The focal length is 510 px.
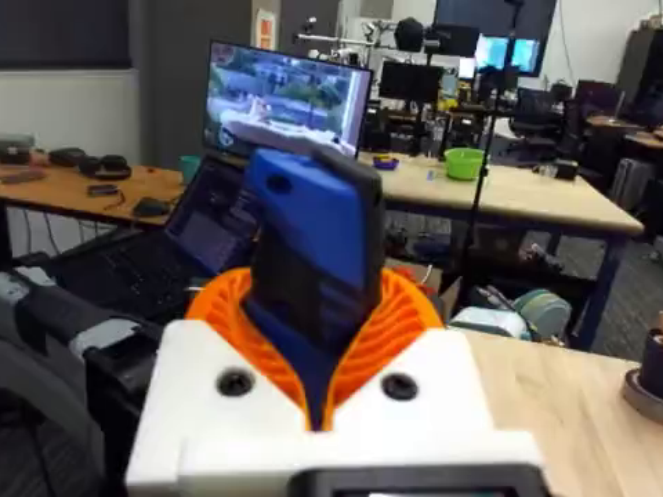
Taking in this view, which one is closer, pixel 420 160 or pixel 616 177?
pixel 420 160

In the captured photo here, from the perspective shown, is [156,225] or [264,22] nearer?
[156,225]

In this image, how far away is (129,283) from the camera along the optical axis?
0.935 m

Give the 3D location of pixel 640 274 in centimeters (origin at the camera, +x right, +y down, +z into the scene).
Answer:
(211.3, 17.4, 361.0)

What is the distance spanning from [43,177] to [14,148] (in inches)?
13.53

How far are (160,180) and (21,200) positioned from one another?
19.42 inches

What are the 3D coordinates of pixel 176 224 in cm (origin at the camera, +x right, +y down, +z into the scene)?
(-34.3, -5.3, 109.5)

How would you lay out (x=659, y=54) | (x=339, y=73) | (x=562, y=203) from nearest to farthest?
(x=339, y=73) → (x=562, y=203) → (x=659, y=54)

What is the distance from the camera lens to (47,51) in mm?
2388

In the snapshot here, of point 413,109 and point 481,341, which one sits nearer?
point 481,341

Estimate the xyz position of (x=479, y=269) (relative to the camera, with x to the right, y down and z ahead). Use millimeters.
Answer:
(647, 93, 2264)

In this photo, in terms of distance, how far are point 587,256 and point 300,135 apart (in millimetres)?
2960

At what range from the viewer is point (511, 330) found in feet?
3.087

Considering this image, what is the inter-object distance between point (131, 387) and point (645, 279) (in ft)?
12.670

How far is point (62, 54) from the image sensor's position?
2489mm

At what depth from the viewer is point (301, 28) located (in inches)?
208.87

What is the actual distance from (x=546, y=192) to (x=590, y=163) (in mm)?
3263

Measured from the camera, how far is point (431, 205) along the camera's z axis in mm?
2055

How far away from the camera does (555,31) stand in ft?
21.306

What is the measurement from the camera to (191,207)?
1081 millimetres

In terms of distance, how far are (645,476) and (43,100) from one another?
2735 millimetres

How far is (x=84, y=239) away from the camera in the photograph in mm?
2901

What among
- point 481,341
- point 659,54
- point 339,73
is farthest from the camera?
point 659,54
